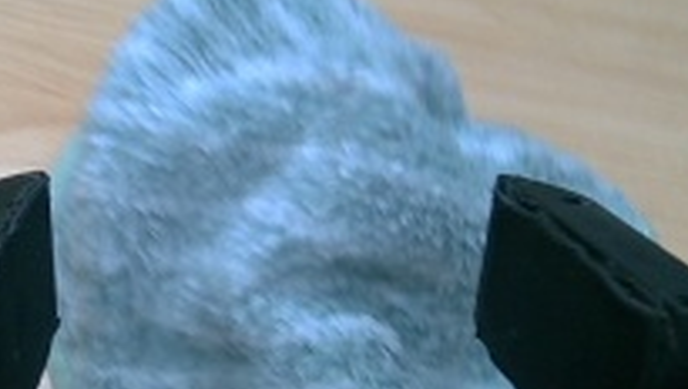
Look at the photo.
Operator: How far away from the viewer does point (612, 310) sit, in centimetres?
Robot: Point (612, 310) appears at a camera distance of 7.9 cm.
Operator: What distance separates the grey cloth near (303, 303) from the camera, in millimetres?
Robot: The grey cloth near (303, 303) lies at roughly 166 mm from the camera.
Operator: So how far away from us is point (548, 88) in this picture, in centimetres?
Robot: The estimated depth of point (548, 88) from the camera is 25.5 cm.
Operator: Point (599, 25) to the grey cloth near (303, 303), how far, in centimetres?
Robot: The grey cloth near (303, 303) lies at a distance from point (599, 25) of about 17.5 cm.
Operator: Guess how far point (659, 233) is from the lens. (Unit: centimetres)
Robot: The depth of point (659, 233) is 21.9 cm.
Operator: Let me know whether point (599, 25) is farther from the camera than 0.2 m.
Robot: Yep
